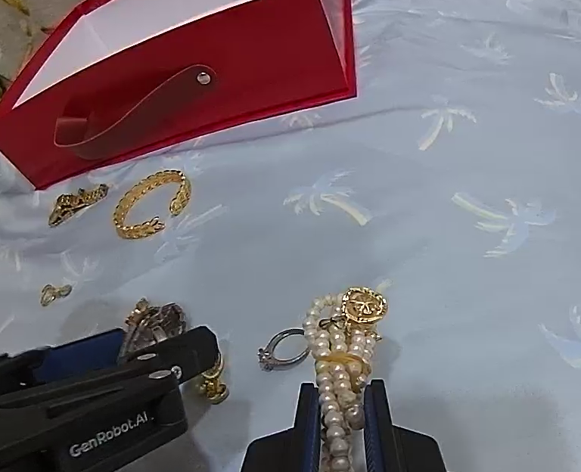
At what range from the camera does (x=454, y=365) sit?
0.17m

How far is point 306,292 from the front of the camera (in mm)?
222

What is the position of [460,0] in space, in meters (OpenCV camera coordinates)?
(0.151, -0.225, 0.380)

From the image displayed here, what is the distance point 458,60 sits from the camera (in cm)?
32.4

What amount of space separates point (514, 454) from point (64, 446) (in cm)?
14.6

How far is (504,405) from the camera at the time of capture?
6.02 inches

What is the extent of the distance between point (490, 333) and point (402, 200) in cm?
9.2

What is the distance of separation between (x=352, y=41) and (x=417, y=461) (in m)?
0.36

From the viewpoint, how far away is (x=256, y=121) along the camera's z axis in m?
0.34

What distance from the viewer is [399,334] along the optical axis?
0.623 feet

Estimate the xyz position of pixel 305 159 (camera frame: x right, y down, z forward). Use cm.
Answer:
(0.9, -4.9, 29.5)

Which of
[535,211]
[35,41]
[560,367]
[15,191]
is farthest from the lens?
[35,41]

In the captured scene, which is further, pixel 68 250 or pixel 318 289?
pixel 68 250

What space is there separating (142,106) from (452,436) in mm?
290

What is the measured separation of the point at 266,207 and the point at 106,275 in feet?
0.37

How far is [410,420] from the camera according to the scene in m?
0.16

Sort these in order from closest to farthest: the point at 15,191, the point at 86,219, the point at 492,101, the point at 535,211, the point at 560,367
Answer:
the point at 560,367 < the point at 535,211 < the point at 492,101 < the point at 86,219 < the point at 15,191

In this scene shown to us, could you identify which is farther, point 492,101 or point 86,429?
point 492,101

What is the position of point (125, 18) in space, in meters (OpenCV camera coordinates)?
(-0.212, -0.277, 0.524)

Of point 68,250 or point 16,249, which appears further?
point 16,249

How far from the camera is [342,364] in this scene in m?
0.12

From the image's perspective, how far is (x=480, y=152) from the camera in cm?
25.0

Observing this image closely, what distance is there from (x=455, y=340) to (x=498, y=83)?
0.20m
